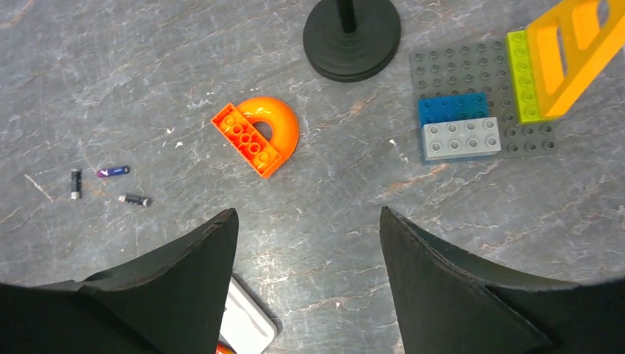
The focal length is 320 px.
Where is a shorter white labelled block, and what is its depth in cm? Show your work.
Pixel: (458, 139)
Edge pixels: (459, 121), (463, 156)
Size in the image = √((463 - 459)² + (156 - 121)²) = 35 px
True size ≈ 3.3 cm
Depth = focal length × true size / size in the image = 320 × 3.3 / 35 = 30.2 cm
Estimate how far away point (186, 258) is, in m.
0.09
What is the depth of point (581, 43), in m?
0.24
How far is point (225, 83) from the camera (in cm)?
41.0
